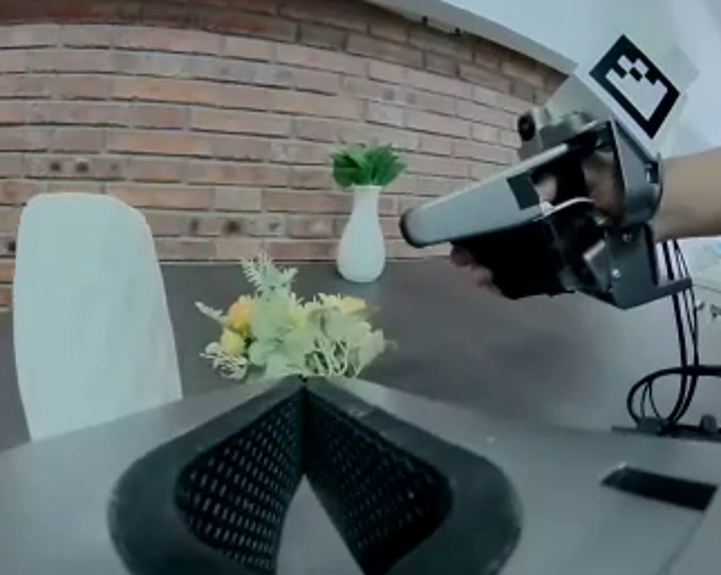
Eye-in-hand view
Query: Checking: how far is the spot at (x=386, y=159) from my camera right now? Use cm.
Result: 67.5 cm or so.
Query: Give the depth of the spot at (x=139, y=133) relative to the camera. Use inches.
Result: About 22.8 in.
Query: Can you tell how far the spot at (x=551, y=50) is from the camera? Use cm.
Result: 85.9 cm, roughly.
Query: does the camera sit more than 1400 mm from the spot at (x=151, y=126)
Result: no
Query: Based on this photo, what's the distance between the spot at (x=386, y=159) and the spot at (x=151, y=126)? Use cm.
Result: Best guess: 52.3 cm.
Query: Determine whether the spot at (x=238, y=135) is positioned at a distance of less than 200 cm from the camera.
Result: yes
